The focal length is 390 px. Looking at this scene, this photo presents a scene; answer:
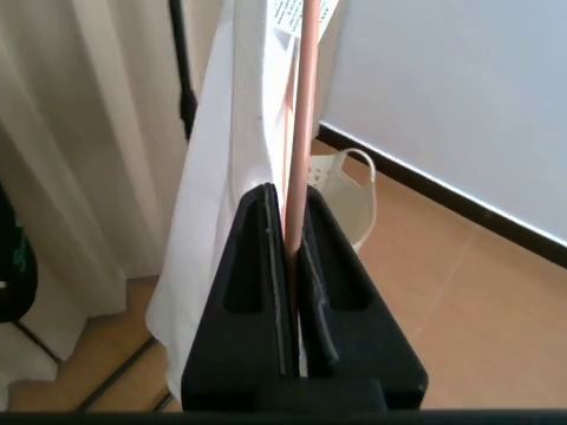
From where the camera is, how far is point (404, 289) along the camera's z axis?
1380mm

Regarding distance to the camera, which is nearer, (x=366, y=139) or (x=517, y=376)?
(x=517, y=376)

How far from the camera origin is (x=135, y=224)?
1059 millimetres

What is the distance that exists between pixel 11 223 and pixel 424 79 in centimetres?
135.5

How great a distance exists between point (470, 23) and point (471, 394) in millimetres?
1107

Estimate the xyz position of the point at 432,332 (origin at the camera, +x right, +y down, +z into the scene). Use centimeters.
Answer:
(47.9, 38.7, 127.5)

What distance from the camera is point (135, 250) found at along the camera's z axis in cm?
114.8

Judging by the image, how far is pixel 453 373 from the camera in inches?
46.85

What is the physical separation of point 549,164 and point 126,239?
52.45 inches

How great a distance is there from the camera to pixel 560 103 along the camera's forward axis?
45.43 inches

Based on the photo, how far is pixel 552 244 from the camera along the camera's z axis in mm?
1415

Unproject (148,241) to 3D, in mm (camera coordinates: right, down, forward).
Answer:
(-414, 88, 1137)

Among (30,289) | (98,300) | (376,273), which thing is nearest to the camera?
(30,289)

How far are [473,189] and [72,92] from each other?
4.602 feet

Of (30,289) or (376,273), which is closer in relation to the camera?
(30,289)

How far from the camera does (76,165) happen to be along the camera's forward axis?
2.730 feet

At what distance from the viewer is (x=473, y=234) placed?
1.560 m

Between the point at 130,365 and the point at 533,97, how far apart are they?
1.445 m

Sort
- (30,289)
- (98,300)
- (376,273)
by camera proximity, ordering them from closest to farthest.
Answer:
(30,289) → (98,300) → (376,273)

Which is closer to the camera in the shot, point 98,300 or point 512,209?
point 98,300

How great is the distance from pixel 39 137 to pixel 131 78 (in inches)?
9.23

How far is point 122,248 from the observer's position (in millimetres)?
1116

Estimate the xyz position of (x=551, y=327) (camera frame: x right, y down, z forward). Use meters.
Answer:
(0.858, 0.372, 1.298)
